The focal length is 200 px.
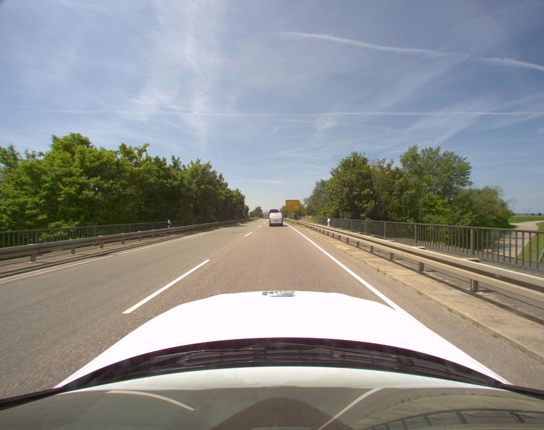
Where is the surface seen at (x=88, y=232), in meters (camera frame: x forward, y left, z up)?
(11.98, 11.01, -1.08)

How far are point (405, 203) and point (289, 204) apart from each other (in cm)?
3479

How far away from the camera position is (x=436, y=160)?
34.6m

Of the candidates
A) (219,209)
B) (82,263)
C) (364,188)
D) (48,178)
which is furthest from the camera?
(219,209)

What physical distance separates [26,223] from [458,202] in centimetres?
4980

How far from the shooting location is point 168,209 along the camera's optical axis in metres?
21.6

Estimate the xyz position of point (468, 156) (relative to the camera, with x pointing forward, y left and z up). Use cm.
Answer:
(3587, -3402, 988)

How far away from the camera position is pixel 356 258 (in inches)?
271

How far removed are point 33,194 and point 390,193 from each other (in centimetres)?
3226

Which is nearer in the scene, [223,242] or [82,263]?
[82,263]

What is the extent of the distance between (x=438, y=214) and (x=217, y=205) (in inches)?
1511

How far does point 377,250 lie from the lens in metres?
8.02

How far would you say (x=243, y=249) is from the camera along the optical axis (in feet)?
30.2

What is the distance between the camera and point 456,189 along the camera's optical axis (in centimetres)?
3488

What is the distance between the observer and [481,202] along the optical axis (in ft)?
130

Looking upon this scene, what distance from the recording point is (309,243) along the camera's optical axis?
1086cm

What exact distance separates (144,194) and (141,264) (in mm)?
13929

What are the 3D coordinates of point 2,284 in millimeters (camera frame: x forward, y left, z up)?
(4869, 6542, -1674)

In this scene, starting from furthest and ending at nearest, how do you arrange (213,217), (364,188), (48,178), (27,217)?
(213,217), (364,188), (48,178), (27,217)

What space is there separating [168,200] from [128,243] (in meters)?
10.6

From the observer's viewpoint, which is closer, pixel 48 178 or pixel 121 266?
pixel 121 266

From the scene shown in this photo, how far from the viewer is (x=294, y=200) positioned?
5892cm

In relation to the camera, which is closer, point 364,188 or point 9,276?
point 9,276
